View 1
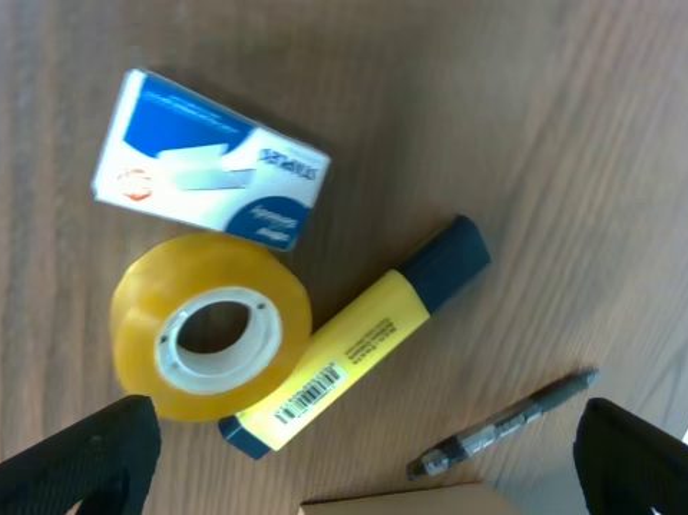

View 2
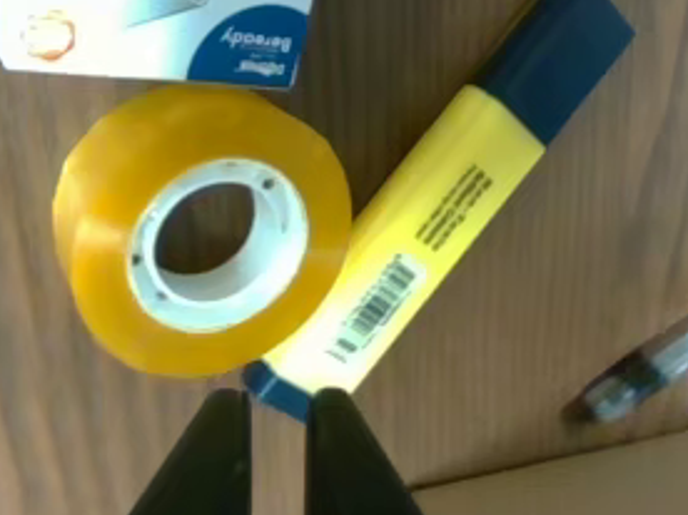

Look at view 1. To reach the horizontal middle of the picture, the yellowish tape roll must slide right.
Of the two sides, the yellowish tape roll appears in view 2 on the left.
